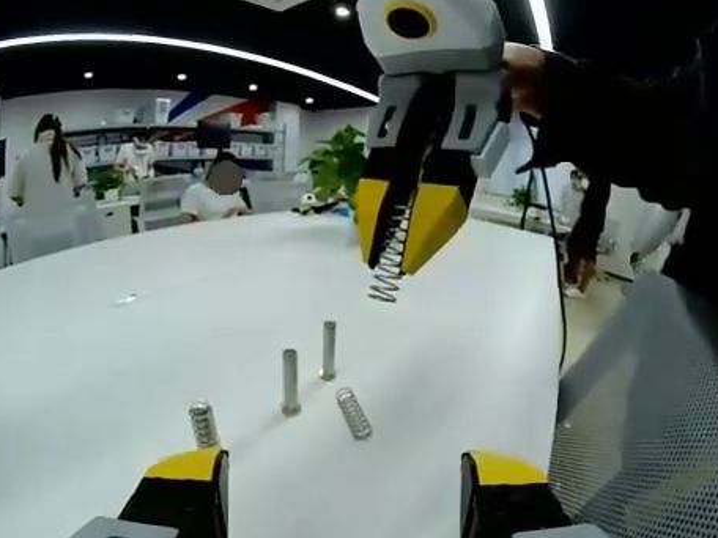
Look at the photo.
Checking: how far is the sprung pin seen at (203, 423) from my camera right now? about 171mm
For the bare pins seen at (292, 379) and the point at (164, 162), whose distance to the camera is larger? the point at (164, 162)
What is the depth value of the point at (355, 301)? about 514mm
